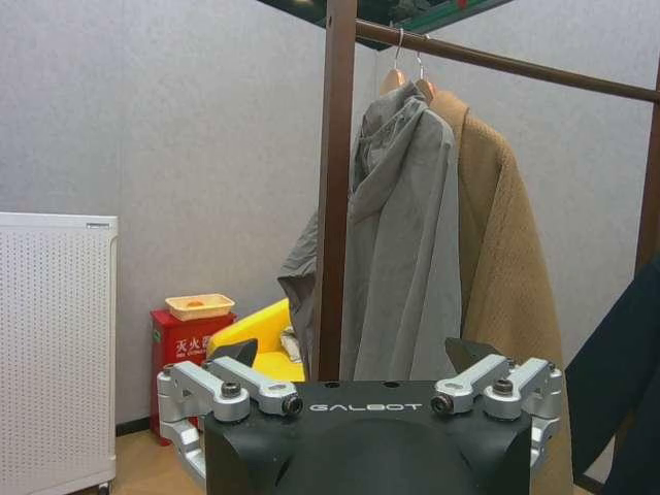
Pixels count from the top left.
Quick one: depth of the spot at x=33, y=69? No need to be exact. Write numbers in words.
five feet
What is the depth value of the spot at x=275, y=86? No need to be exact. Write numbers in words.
seven feet
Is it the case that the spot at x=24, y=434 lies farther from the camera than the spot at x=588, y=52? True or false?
false
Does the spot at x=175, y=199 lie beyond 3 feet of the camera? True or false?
true
